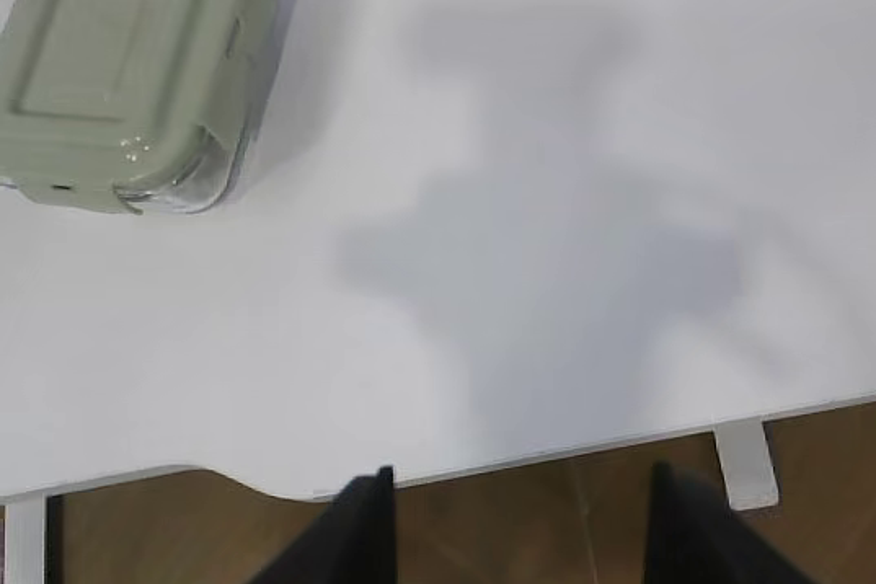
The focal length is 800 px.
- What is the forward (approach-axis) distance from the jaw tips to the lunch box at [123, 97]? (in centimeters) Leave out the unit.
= 22.9
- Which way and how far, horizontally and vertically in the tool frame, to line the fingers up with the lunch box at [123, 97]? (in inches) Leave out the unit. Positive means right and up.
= [-5.8, 1.4]
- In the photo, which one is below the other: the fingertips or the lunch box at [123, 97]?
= the fingertips
